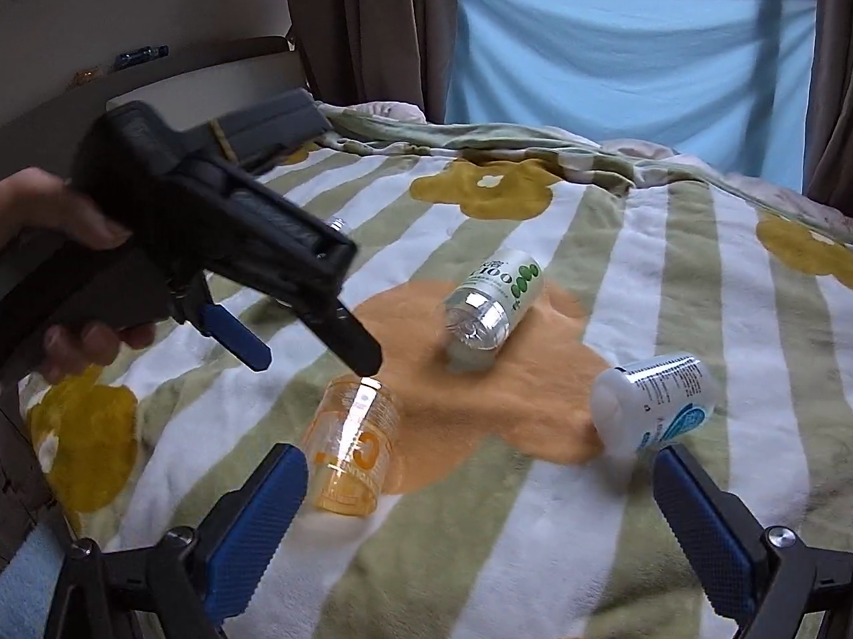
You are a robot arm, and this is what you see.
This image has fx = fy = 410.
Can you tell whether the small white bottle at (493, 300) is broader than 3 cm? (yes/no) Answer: yes
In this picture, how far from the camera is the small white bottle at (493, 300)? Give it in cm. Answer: roughly 34.8 cm
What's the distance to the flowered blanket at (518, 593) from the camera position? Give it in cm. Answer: roughly 19.2 cm
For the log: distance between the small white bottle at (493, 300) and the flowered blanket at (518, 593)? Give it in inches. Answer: roughly 9.1 in
